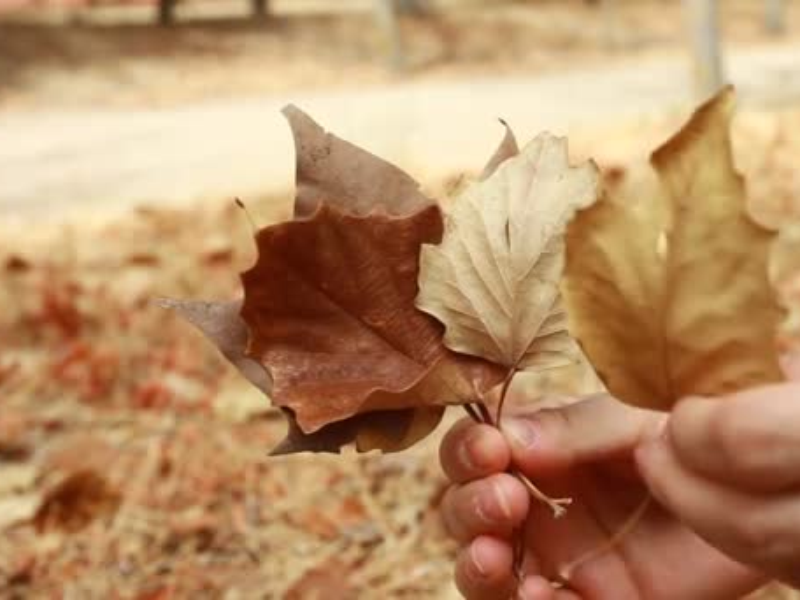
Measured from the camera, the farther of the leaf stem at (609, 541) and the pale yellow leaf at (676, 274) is the leaf stem.
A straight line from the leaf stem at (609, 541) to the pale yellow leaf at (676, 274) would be 23.4 centimeters long.
